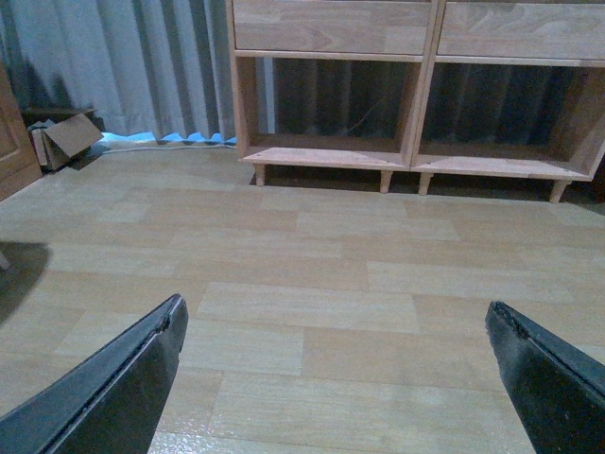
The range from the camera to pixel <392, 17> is 1.08 meters.
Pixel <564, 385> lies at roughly 0.07 meters from the camera.
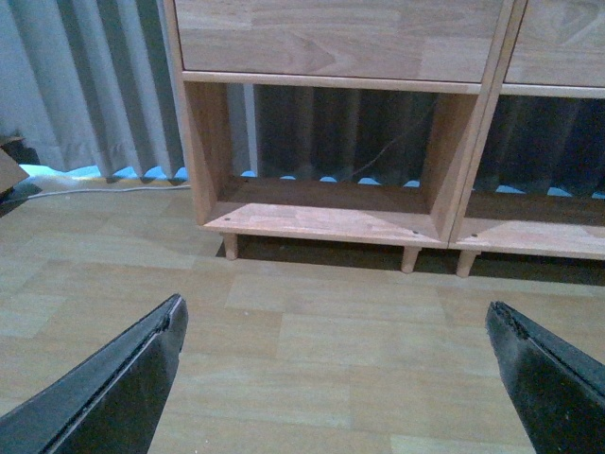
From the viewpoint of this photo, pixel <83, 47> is 1.06 meters away.
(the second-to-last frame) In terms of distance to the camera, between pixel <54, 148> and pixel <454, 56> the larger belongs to pixel <54, 148>.
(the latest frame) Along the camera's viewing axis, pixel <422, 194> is 1.13 meters out.
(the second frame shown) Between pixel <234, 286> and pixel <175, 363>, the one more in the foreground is pixel <175, 363>.
